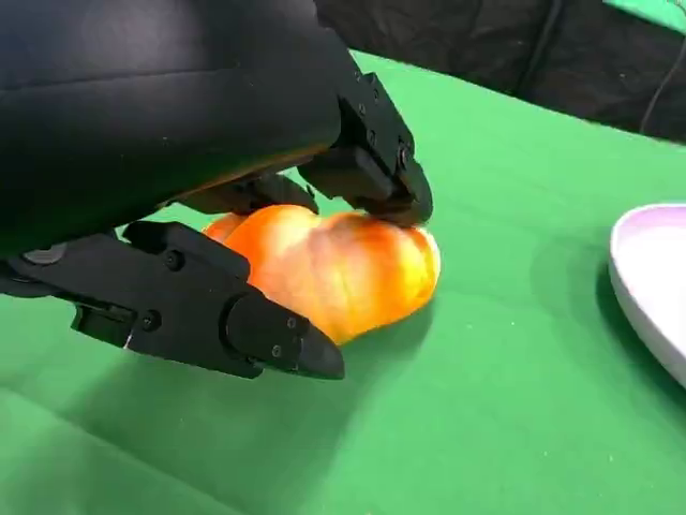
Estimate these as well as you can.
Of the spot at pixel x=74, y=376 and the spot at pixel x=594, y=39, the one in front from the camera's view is the spot at pixel x=74, y=376.
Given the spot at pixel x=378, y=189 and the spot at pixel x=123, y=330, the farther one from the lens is the spot at pixel x=378, y=189.
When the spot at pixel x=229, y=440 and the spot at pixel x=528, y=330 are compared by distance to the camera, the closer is the spot at pixel x=229, y=440.
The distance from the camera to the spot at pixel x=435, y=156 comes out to 34.5 cm.
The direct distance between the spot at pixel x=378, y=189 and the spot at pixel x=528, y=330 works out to 12.2 cm.
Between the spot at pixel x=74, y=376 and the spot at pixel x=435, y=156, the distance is 28.7 cm.
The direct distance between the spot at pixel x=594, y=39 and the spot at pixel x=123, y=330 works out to 98.1 cm.
